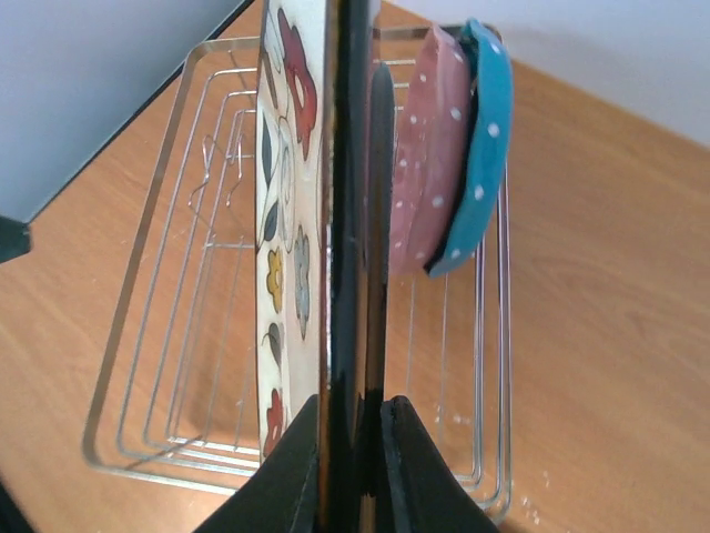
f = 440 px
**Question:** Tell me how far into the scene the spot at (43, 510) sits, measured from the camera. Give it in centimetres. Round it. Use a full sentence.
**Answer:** From the viewpoint of this photo, the spot at (43, 510) is 42 cm away.

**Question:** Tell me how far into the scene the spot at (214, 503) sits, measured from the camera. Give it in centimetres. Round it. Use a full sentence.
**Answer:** From the viewpoint of this photo, the spot at (214, 503) is 40 cm away.

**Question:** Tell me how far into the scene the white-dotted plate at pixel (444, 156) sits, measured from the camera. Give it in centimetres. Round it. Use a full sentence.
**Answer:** From the viewpoint of this photo, the white-dotted plate at pixel (444, 156) is 27 cm away.

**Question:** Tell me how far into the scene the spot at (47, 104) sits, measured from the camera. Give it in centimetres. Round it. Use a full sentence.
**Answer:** From the viewpoint of this photo, the spot at (47, 104) is 55 cm away.

